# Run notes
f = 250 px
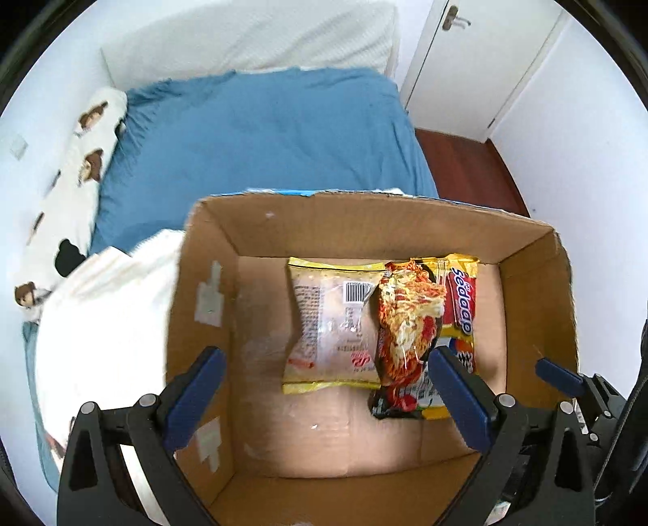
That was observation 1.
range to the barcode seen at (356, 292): 201 millimetres
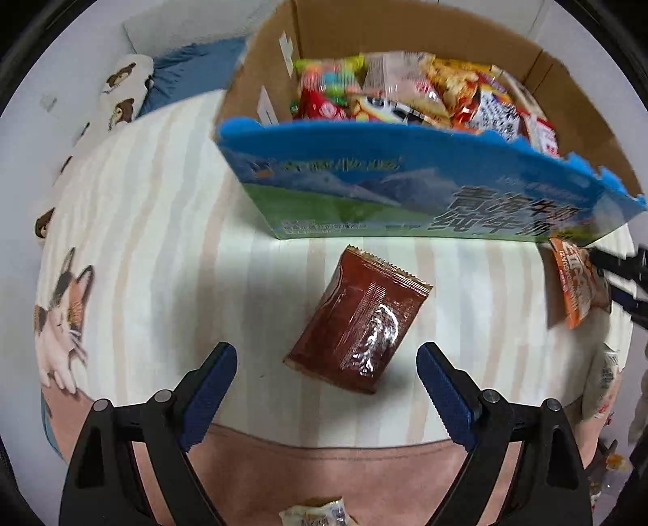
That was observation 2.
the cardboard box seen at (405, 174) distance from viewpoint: 98 millimetres
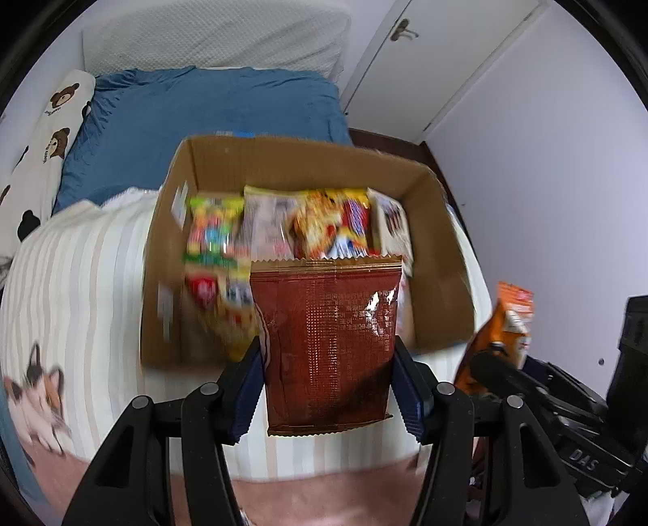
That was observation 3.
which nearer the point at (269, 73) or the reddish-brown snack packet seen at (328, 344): the reddish-brown snack packet seen at (328, 344)
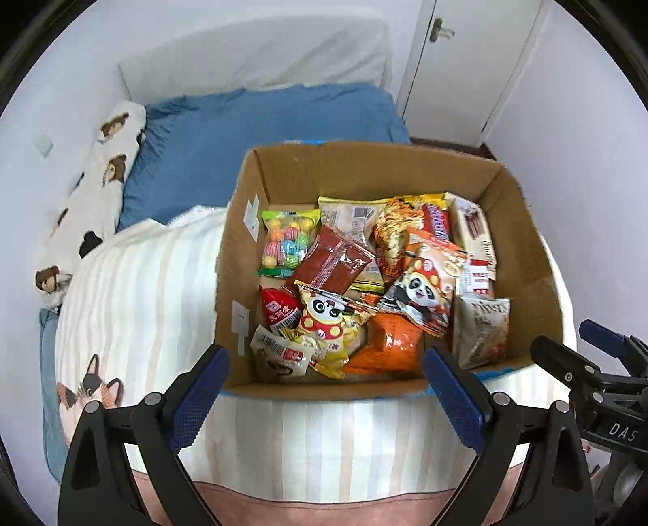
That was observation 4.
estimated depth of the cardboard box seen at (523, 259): 230 millimetres
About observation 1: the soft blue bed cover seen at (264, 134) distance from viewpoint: 739 millimetres
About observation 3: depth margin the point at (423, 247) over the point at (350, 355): 231 millimetres
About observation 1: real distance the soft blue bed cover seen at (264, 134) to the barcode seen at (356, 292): 768 millimetres
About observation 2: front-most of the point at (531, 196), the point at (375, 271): the point at (531, 196)
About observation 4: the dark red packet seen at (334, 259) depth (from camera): 254 millimetres
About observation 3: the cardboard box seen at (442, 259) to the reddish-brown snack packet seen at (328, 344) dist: 253 millimetres
